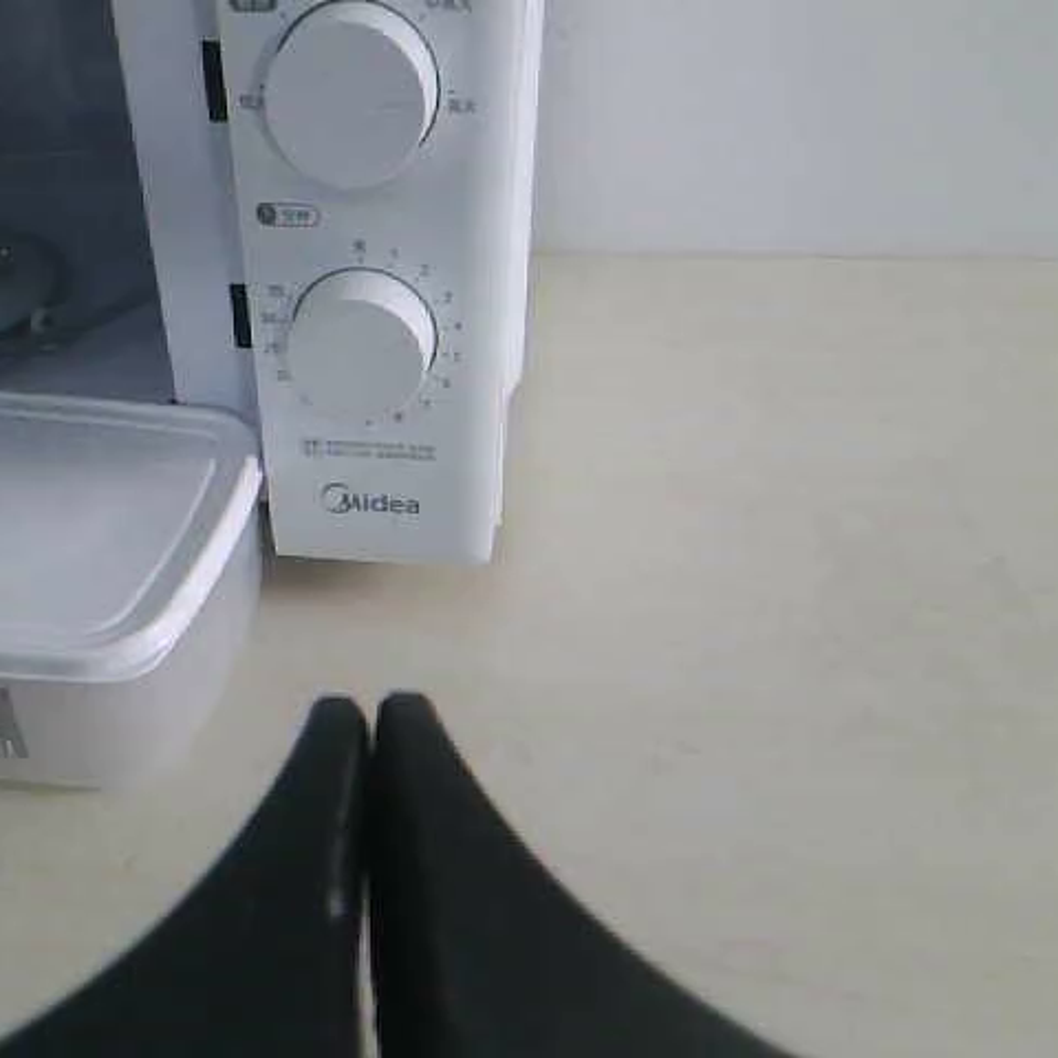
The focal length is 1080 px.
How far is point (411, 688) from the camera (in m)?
0.372
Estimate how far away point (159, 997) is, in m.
0.064
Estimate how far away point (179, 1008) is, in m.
0.062
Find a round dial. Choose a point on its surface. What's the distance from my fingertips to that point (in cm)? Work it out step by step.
Where the fingertips would meet: pixel (374, 772), depth ≈ 12.0 cm
Round dial: pixel (351, 82), depth ≈ 28.5 cm
Ahead = object depth - fingertip depth = 28.5 - 12.0 = 16.5 cm
Right of the fingertips ≈ -0.7 cm
Down from the fingertips ≈ -13.7 cm
Distance = √(ahead² + right² + down²) = √(16.5² + (-0.7)² + (-13.7)²) = 21.5 cm
